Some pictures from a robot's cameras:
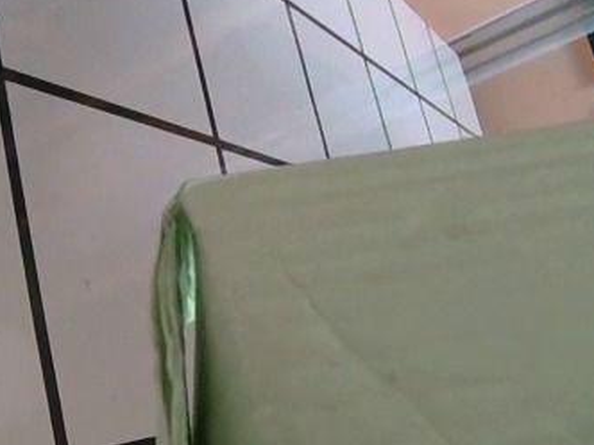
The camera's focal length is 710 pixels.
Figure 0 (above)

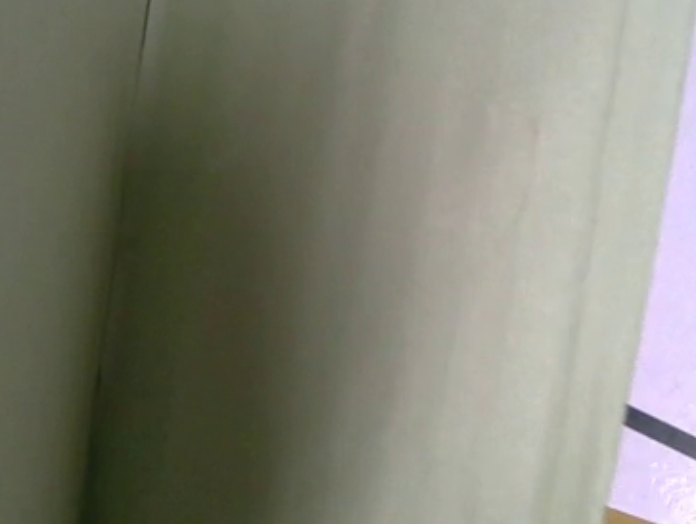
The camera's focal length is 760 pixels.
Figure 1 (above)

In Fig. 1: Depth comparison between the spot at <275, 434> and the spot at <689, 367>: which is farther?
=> Seen from the camera, of the spot at <275, 434> and the spot at <689, 367> the further one is the spot at <689, 367>.
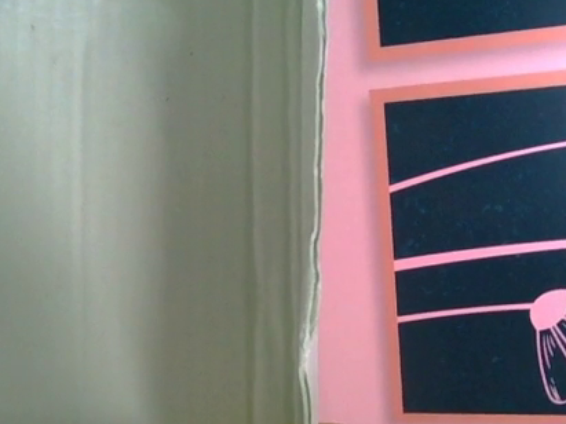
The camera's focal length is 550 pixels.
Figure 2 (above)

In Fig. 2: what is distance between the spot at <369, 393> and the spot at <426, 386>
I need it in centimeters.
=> The distance from the spot at <369, 393> to the spot at <426, 386> is 5.6 cm.
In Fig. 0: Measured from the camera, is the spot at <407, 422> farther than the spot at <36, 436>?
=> No.
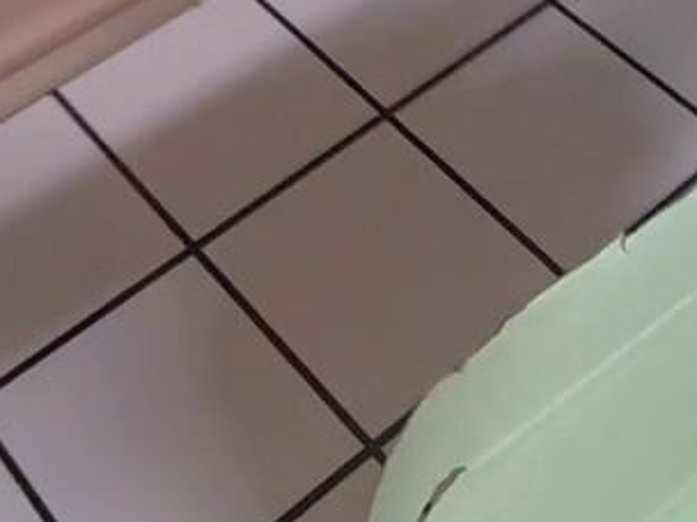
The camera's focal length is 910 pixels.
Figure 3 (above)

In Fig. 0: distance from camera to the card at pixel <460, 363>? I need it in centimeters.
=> The depth at the card at pixel <460, 363> is 6.5 cm.
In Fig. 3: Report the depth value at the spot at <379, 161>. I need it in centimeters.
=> The estimated depth of the spot at <379, 161> from the camera is 36.9 cm.
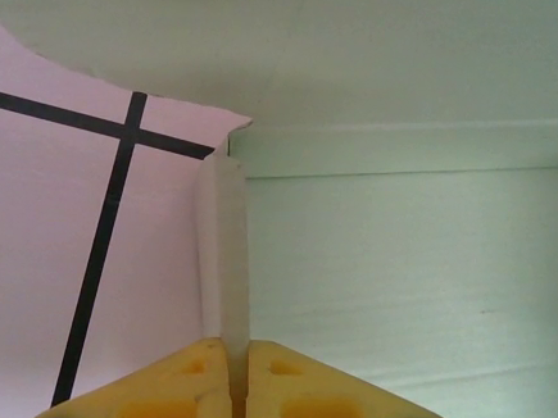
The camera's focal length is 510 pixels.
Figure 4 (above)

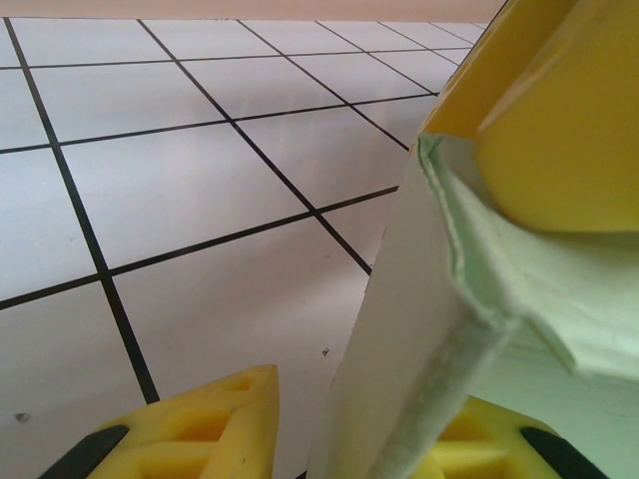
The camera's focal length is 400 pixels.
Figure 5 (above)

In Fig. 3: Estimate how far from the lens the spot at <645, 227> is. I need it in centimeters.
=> Measured from the camera, the spot at <645, 227> is 15.8 cm away.
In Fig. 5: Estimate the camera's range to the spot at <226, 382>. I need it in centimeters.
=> The spot at <226, 382> sits 8.1 cm from the camera.
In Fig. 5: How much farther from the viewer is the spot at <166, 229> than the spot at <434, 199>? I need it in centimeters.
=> The spot at <166, 229> sits deeper in the scene than the spot at <434, 199>, by 12.6 cm.
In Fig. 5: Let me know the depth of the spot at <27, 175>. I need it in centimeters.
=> The spot at <27, 175> sits 18.5 cm from the camera.
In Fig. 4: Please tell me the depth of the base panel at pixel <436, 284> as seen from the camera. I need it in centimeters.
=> The distance from the camera to the base panel at pixel <436, 284> is 14.5 cm.
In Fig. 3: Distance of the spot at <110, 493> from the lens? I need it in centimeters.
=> By my estimate, the spot at <110, 493> is 29.7 cm from the camera.
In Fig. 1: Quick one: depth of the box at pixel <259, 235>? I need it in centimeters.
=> The range from the camera to the box at pixel <259, 235> is 5.2 cm.
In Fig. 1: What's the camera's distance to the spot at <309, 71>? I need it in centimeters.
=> The depth at the spot at <309, 71> is 5.2 cm.
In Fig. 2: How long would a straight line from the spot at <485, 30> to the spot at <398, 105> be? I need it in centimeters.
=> A string stretched from the spot at <485, 30> to the spot at <398, 105> would measure 8.3 cm.
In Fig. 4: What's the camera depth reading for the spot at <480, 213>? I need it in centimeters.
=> The spot at <480, 213> is at a depth of 15.1 cm.
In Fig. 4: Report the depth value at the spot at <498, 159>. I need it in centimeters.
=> The camera sees the spot at <498, 159> at a depth of 15.2 cm.
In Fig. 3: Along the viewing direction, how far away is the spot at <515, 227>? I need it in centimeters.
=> The spot at <515, 227> has a depth from the camera of 36.0 cm.
